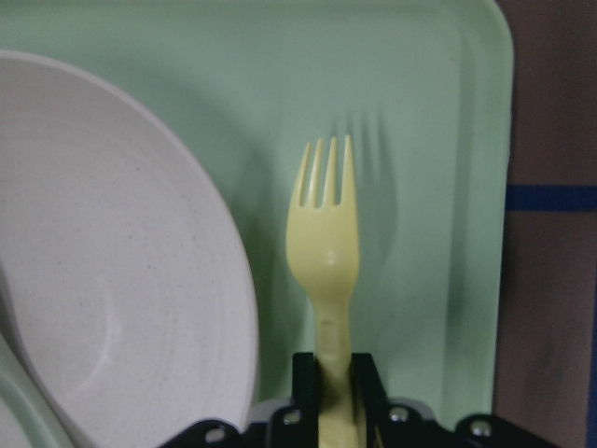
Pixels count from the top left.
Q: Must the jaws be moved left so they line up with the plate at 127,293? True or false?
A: true
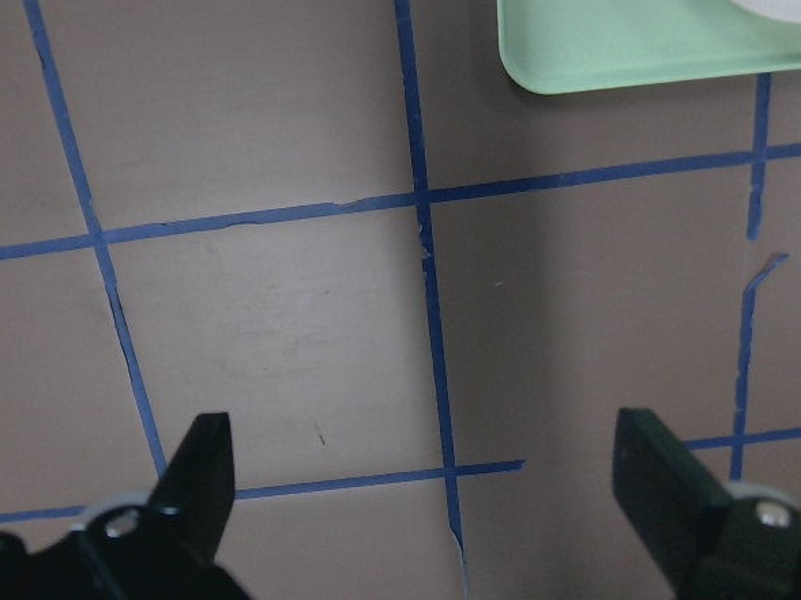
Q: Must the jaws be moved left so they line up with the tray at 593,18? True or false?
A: false
